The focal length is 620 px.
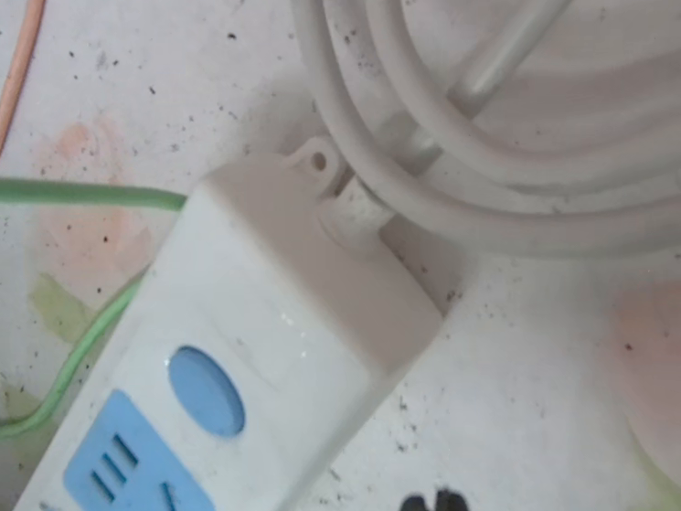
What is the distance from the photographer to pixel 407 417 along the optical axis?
0.144 m

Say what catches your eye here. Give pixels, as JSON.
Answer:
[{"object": "grey cord", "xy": [614, 165]}]

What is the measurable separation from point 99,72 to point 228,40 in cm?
4.3

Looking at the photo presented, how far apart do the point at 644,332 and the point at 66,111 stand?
0.512ft

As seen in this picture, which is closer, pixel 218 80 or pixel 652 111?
pixel 652 111

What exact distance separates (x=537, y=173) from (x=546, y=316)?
1.19 inches

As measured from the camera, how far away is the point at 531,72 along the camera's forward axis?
0.366ft

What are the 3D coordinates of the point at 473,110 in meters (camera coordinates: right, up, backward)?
(0.026, 0.026, -0.113)

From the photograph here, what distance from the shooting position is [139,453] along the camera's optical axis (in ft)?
0.471

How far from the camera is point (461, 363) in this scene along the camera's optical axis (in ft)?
0.440

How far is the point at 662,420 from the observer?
0.115m

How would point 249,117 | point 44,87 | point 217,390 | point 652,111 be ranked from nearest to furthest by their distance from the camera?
1. point 652,111
2. point 217,390
3. point 249,117
4. point 44,87

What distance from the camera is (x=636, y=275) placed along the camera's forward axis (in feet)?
0.364

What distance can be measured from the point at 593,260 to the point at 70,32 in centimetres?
14.5

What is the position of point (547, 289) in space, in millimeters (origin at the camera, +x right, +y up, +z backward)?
(42, -6, -120)

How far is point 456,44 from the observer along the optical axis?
4.64 inches

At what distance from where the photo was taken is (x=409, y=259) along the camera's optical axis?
13.5 cm

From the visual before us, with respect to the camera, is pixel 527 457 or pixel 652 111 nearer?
pixel 652 111
